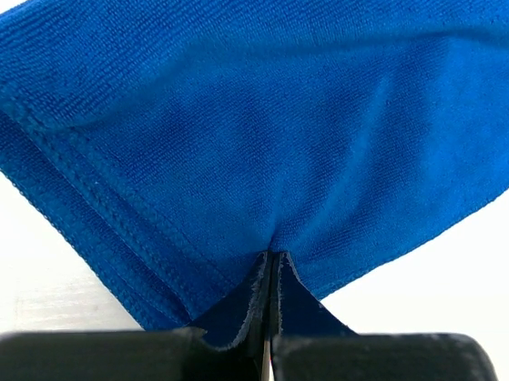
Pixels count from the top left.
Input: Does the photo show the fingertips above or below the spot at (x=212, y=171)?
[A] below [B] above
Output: A
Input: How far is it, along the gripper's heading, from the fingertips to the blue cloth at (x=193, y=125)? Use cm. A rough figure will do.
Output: 2 cm.
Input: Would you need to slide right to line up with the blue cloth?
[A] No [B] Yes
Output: A
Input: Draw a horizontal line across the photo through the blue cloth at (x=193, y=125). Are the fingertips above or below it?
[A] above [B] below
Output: B
